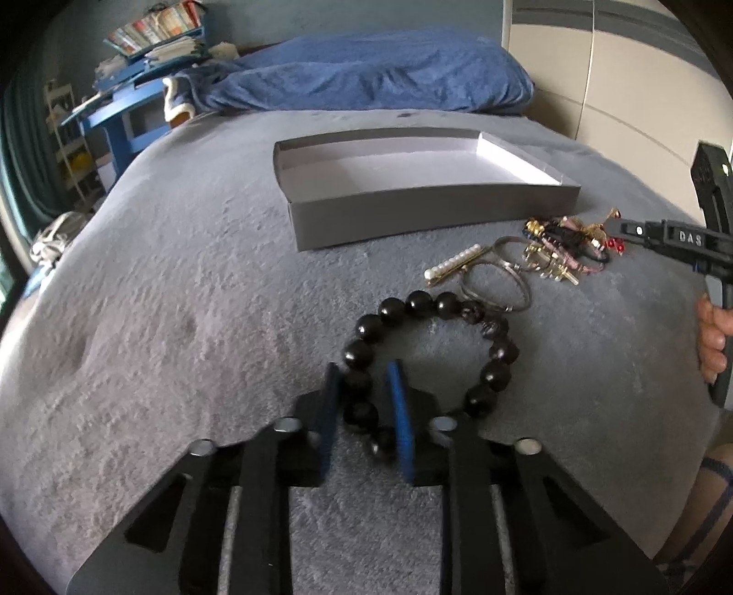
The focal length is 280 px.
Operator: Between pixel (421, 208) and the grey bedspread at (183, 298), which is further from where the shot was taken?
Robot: I think pixel (421, 208).
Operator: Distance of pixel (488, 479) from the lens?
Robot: Estimated at 5.3 centimetres.
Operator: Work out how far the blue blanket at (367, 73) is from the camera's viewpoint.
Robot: Around 73.6 centimetres.
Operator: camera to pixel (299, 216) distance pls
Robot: 16.0 centimetres or so.
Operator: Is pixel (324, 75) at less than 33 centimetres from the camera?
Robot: No
